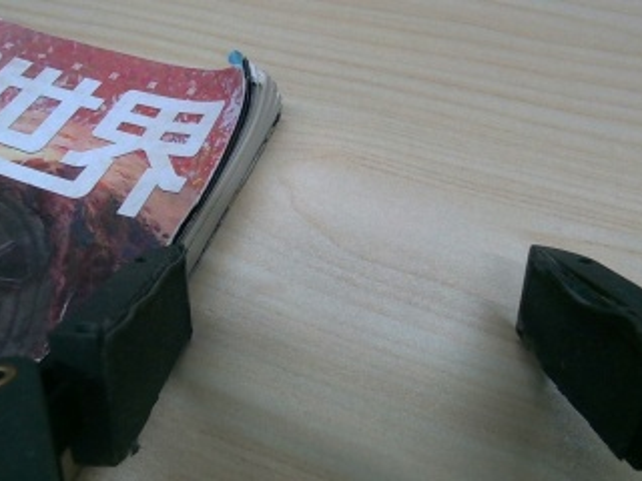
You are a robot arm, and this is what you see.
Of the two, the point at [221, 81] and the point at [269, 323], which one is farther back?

The point at [221, 81]

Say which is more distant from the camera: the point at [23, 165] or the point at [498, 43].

The point at [498, 43]

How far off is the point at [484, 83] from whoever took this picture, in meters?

About 0.142m

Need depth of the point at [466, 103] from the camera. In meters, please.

About 0.138m

